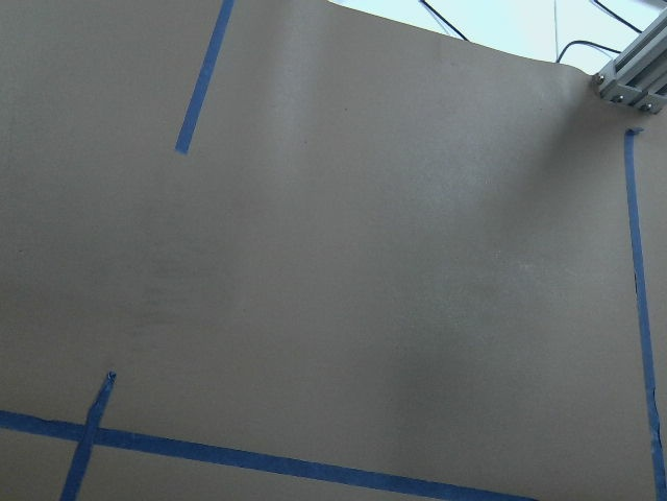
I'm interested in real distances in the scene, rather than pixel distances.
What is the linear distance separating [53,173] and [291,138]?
176mm

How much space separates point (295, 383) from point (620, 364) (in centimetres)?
25.7

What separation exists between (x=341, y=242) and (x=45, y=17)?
29.9 cm

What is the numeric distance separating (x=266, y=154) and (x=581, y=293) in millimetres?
279

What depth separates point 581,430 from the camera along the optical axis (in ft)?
1.166

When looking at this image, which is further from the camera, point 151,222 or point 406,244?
point 406,244

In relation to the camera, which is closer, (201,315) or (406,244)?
(201,315)

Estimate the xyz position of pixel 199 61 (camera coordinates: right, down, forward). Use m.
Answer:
(-0.111, -0.159, 0.401)

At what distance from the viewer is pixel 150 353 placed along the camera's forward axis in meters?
0.316

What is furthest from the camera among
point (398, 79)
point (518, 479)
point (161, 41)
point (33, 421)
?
point (398, 79)

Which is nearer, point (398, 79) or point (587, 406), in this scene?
point (587, 406)

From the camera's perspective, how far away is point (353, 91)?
1.383ft

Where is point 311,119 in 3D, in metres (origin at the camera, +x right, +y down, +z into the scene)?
(-0.019, -0.111, 0.402)

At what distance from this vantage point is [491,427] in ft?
1.126

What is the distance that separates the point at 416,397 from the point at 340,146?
204 millimetres

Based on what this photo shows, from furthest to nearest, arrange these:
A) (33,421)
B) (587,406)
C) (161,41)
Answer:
(161,41)
(587,406)
(33,421)

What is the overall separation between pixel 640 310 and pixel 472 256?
151 millimetres

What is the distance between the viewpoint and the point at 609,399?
36.8 centimetres

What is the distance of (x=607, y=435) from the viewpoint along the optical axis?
14.09 inches

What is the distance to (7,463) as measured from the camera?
11.00 inches

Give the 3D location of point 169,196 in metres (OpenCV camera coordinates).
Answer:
(-0.121, -0.041, 0.355)

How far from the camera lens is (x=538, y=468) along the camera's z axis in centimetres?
34.0

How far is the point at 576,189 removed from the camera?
0.433 meters
